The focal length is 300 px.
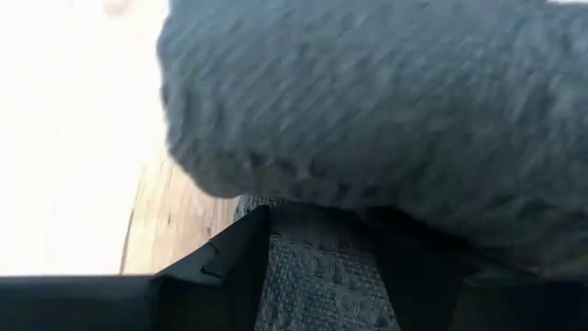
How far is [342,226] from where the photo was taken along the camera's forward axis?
109 mm

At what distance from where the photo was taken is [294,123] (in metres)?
0.07

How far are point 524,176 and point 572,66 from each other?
2.3 cm

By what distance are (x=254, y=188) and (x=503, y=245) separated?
66 millimetres

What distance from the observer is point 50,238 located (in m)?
0.13

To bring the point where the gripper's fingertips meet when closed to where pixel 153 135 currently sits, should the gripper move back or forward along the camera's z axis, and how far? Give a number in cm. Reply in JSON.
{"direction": "forward", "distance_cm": 3.4}

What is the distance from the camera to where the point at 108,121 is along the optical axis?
15.0 centimetres

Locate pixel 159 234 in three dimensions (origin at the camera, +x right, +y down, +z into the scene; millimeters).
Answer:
(-59, 29, 128)

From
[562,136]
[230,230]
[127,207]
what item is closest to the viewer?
[562,136]

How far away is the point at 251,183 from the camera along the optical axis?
0.08 metres

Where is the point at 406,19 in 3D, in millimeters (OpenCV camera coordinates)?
(23, -31, 63)

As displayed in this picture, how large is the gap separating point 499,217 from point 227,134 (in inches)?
2.68

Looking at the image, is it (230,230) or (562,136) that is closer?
(562,136)

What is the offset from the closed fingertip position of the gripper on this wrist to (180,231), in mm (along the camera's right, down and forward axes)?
(-60, 8, 18)

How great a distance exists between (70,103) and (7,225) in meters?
0.07

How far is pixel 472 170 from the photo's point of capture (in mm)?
66

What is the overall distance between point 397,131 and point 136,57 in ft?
0.51

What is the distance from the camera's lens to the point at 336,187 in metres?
0.08

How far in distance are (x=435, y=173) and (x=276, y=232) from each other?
62 millimetres

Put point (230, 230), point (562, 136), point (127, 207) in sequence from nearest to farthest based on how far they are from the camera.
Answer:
point (562, 136) → point (230, 230) → point (127, 207)

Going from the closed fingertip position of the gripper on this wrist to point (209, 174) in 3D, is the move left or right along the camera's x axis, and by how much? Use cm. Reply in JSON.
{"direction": "left", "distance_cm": 3.5}

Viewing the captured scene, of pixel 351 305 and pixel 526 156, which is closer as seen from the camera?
pixel 526 156

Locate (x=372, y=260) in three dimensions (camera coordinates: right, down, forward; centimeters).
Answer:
(2.7, 3.3, 10.7)

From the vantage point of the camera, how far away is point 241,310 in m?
0.07

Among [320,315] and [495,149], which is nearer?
[495,149]

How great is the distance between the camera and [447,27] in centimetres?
6.1

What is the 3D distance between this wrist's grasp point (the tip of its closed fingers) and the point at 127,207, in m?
0.09
